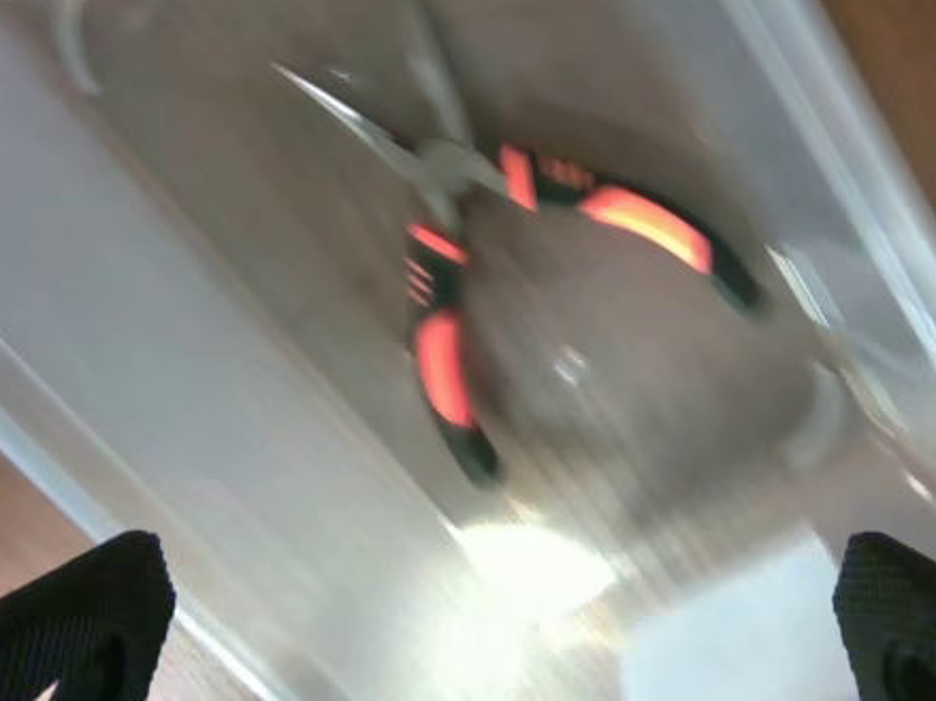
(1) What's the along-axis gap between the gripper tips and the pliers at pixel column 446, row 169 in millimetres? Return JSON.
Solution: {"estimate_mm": 139}
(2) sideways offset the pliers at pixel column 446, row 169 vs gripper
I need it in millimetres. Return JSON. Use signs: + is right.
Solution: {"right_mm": -17}
